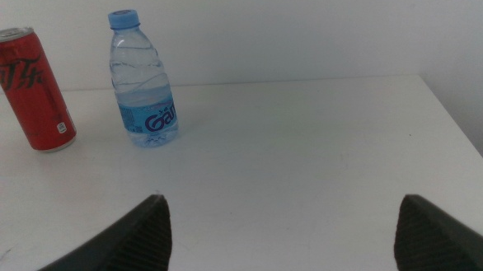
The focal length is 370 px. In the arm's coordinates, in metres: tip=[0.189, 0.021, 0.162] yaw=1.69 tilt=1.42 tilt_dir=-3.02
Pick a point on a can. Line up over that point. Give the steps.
Can: pixel (34, 91)
Going straight down, the gripper lands: below the image
Offset right in the image ≈ -0.282 m
Offset up in the image ≈ 0.319 m
Image right, in the arm's axes = (cos(yaw), sin(yaw)) = (cos(1.69), sin(1.69)) = (-0.119, 0.993)
Image up, in the arm's axes = (-sin(yaw), cos(yaw)) = (-0.993, -0.119)
Move = offset right · image right + offset up · image up = -0.282 · (-0.119, 0.993) + 0.319 · (-0.993, -0.119) = (-0.283, -0.318) m
Target = tip + move = (0.189, 0.021) + (-0.283, -0.318) = (-0.094, -0.297) m
Length of the move = √((-0.283)² + (-0.318)²) = 0.426 m
Lined up before the move (within 0.02 m)? 0.426 ≥ 0.02, so no
